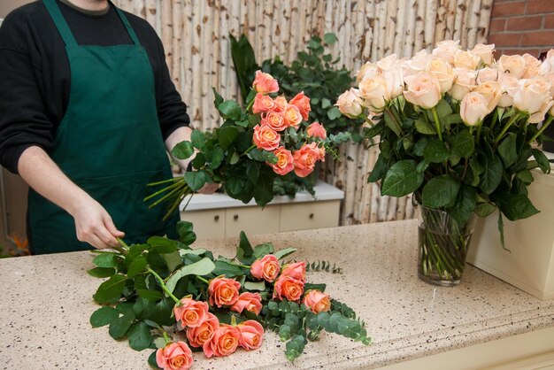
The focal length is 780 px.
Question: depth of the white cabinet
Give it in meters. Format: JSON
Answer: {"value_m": 3.34}

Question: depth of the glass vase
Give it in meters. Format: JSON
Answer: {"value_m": 1.82}

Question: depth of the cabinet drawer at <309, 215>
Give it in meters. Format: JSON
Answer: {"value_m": 3.45}

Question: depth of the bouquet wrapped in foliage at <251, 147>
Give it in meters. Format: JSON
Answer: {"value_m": 1.77}

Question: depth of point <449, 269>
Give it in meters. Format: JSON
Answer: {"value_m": 1.85}

